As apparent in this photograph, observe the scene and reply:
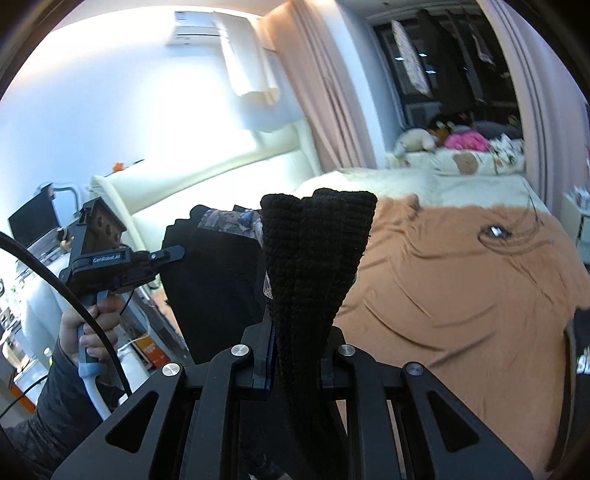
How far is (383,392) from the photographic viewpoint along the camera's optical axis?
56 mm

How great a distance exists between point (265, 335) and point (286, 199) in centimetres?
5.3

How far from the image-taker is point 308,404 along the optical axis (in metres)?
0.075

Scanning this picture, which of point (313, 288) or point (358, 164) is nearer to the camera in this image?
point (313, 288)

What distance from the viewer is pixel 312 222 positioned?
0.069 meters

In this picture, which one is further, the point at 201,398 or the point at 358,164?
the point at 358,164

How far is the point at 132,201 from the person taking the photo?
1.066m

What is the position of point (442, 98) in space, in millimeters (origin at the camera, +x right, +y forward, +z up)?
(1318, 1414, 1309)

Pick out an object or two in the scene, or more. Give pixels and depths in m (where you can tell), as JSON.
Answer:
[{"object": "bedspread", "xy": [461, 295]}, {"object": "garment", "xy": [313, 259], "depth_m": 0.069}, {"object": "white headboard", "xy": [207, 174]}]

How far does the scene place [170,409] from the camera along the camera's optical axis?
0.159 feet

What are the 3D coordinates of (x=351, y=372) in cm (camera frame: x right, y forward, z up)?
(2.0, 6.9, -4.2)

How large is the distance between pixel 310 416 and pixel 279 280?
0.060 m

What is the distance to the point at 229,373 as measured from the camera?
0.215ft

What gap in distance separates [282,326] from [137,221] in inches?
51.43

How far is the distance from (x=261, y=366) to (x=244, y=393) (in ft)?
0.038

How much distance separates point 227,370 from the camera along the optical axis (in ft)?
0.219

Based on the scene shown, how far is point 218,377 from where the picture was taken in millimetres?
63
